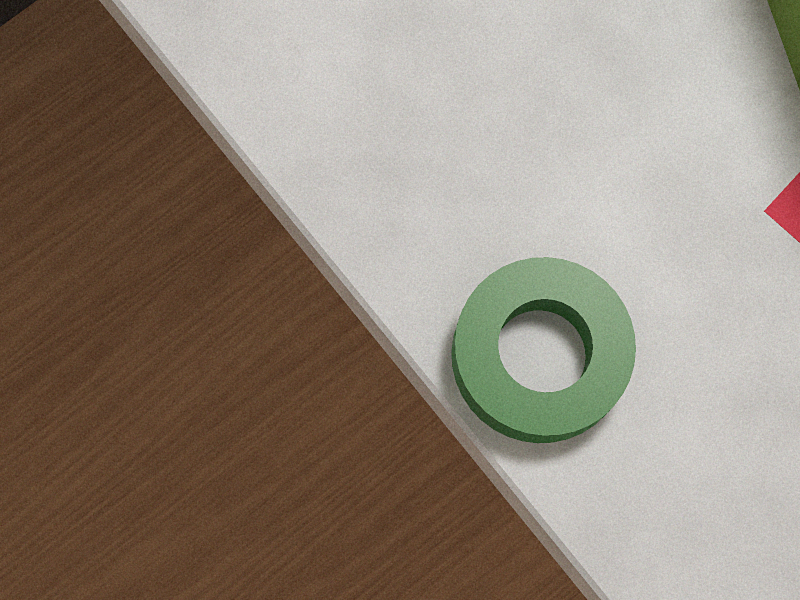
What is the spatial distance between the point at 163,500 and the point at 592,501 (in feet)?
2.717

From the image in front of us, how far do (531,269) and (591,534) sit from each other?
0.092m

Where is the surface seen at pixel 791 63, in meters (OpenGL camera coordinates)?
(0.140, 0.085, -0.695)

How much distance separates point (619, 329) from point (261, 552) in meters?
0.828

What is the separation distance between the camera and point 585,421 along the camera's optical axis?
0.648 metres

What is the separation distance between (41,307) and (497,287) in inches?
34.46

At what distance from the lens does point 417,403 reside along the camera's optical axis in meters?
1.472

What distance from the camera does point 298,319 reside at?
148.2 centimetres

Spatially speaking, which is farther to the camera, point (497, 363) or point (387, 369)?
point (387, 369)

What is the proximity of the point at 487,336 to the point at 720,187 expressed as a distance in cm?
10.5

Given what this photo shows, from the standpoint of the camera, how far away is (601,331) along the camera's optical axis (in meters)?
0.655

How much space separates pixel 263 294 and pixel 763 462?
852mm

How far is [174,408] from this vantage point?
1.464 metres

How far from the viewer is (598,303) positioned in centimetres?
65.7

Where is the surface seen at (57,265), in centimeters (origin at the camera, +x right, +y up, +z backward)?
(-26.2, 2.6, -148.4)

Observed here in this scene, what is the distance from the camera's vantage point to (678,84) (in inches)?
27.33

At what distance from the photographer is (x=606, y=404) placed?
0.649 m

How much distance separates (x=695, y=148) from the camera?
68.9 cm

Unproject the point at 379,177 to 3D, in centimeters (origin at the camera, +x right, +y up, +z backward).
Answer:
(-0.7, 4.3, -68.3)

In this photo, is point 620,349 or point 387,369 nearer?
point 620,349
